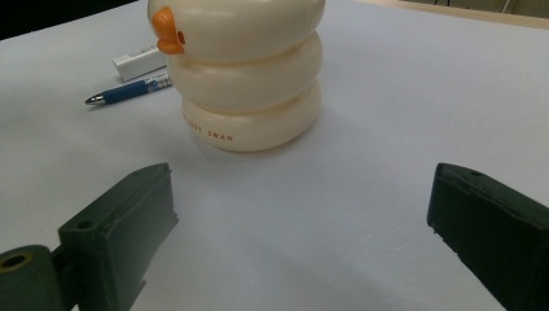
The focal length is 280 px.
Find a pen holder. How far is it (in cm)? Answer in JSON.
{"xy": [241, 47], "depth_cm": 13.7}
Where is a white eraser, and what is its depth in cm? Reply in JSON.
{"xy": [144, 61], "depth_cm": 28.2}
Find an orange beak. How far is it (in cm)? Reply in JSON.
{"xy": [170, 43], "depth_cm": 14.0}
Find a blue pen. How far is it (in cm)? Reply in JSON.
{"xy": [140, 87], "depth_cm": 25.8}
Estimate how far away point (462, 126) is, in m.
0.196
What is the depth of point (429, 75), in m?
0.246
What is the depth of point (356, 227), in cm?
14.7
